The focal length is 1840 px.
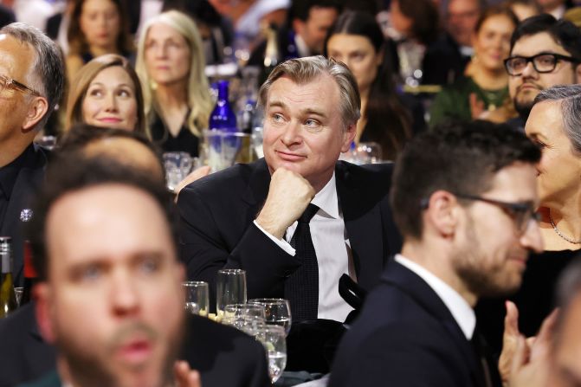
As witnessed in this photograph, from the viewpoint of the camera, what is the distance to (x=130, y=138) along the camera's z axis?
152 inches

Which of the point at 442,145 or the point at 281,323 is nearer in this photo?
the point at 442,145

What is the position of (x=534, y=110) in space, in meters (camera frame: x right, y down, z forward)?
(0.79, -0.27, 5.91)

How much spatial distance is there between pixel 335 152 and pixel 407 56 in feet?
29.8

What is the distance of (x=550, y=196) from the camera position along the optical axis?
5785mm

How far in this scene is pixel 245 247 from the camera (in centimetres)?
541

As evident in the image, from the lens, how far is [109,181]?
2573 millimetres

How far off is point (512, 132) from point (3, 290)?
68.7 inches

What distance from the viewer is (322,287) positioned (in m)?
5.78

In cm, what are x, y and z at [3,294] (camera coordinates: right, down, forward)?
(-77, 27, 490)

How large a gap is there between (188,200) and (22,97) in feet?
3.13

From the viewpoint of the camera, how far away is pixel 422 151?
364 cm

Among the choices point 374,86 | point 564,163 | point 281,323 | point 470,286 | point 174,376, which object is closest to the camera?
point 174,376

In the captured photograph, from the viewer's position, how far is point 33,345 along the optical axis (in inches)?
123

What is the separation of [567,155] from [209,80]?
777 centimetres

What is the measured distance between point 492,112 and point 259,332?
572cm

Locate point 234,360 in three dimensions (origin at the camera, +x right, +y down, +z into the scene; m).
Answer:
(-0.10, 0.29, 3.19)

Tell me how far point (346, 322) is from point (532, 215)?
1.56 meters

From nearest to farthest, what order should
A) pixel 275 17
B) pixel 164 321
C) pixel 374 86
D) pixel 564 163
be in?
1. pixel 164 321
2. pixel 564 163
3. pixel 374 86
4. pixel 275 17

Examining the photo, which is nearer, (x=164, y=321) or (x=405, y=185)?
(x=164, y=321)

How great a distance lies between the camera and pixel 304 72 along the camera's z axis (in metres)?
6.07

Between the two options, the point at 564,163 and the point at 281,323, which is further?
the point at 564,163

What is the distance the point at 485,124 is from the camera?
3721 millimetres
